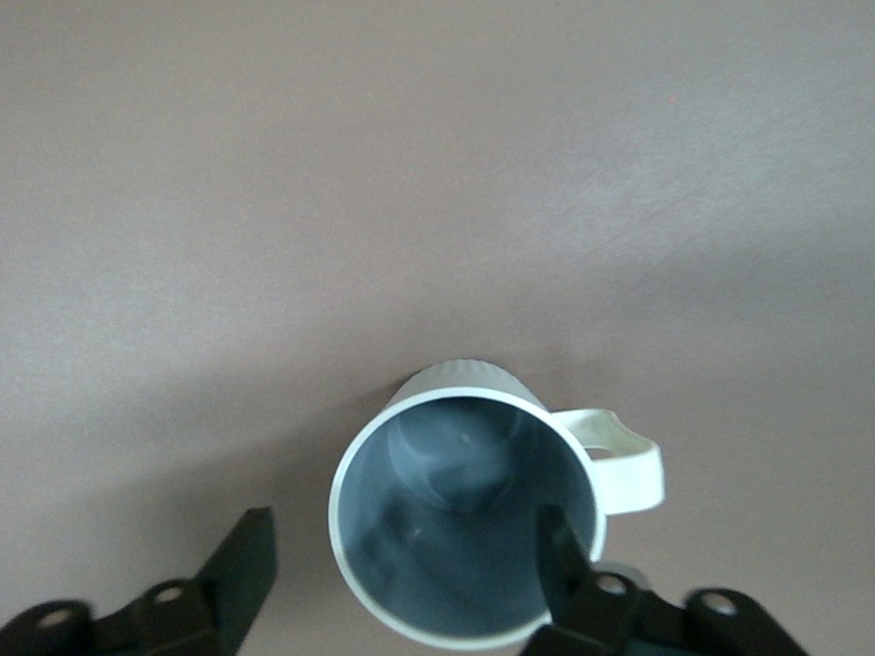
Q1. How far left or right should I steer the arm to line up with the small light grey-beige cup located at column 464, row 526?
A1. It's 2.1 cm right.

Q2. How far is the small light grey-beige cup located at column 464, row 526 beyond where the jaws currently end, along the gripper axis?
A2. Something like 5.3 cm.

Q3. What's the image-vertical offset of the small light grey-beige cup located at column 464, row 526 from the gripper's line in the wrist camera?
A3. Approximately 2.9 cm down.

